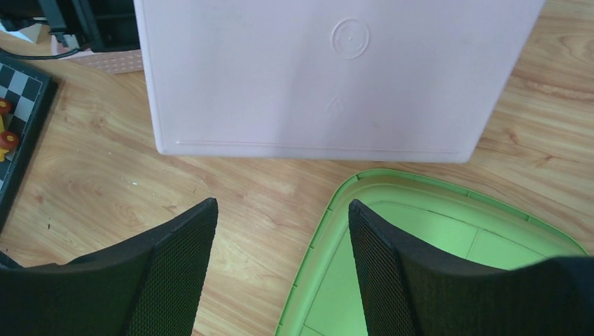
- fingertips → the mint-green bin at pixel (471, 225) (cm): 19.1
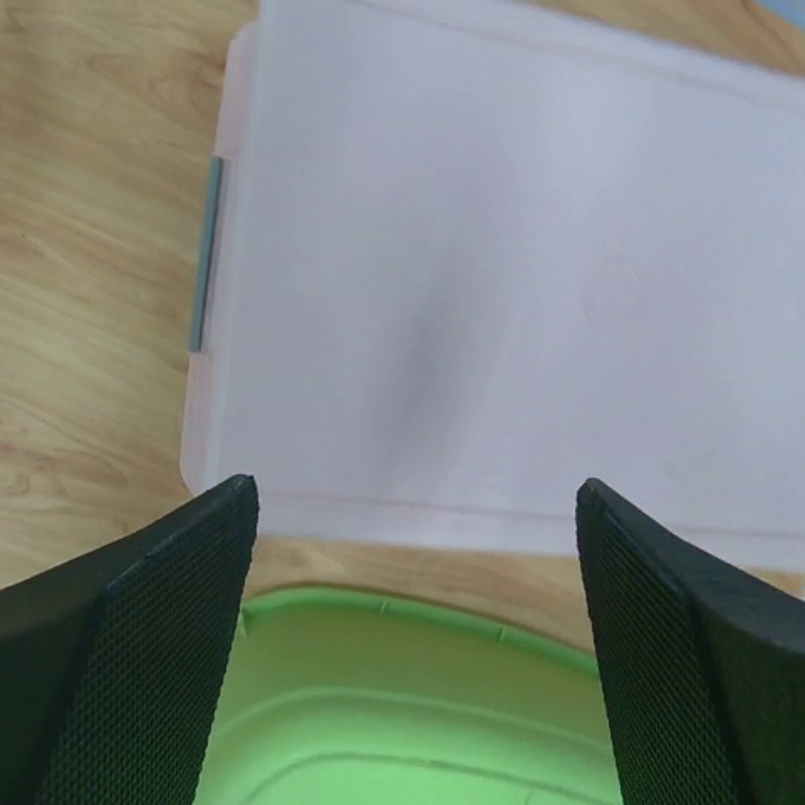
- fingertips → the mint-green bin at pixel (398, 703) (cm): 15.0
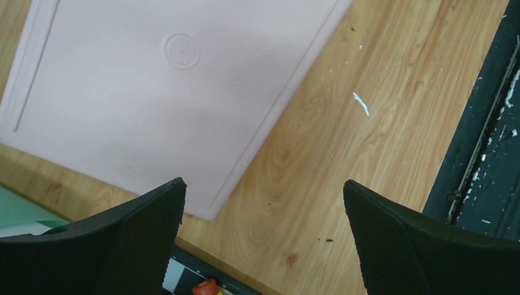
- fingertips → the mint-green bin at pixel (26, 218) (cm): 31.3
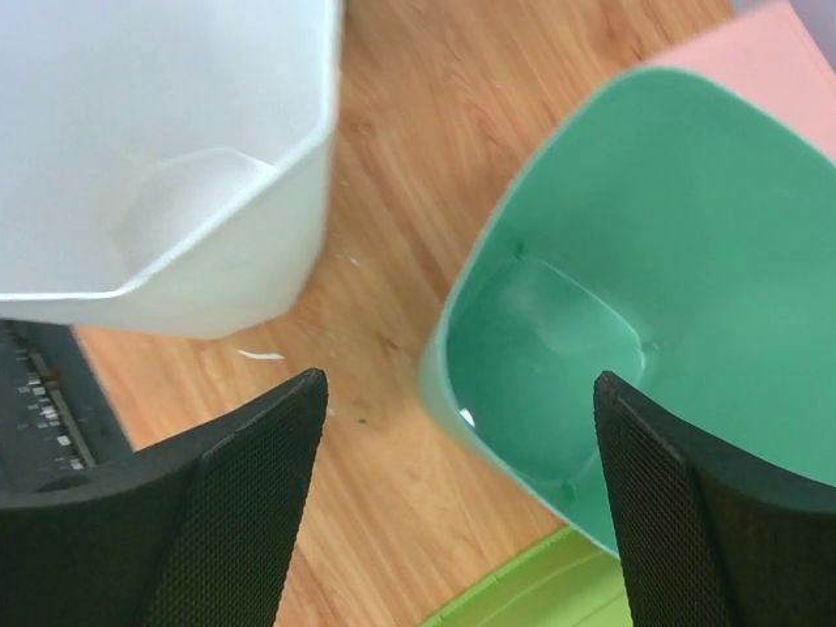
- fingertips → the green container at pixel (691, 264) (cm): 29.2
